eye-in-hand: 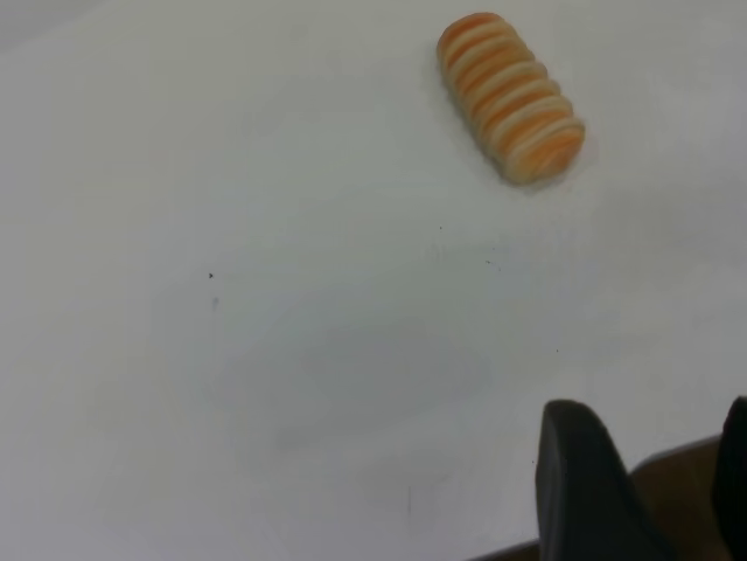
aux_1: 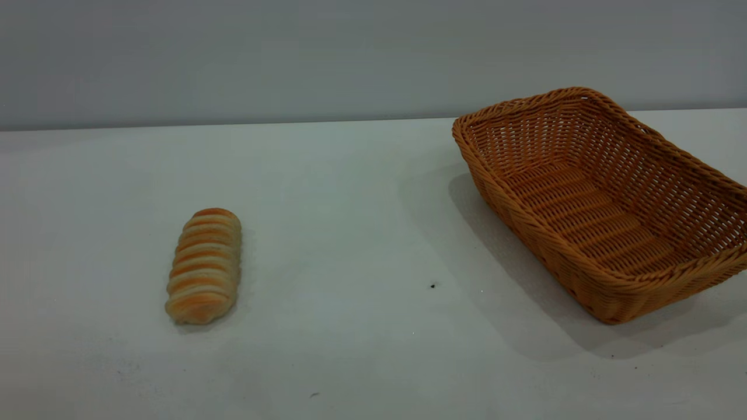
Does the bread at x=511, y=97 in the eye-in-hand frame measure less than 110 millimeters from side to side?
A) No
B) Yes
B
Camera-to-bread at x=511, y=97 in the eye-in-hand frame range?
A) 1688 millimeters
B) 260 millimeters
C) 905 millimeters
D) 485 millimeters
D
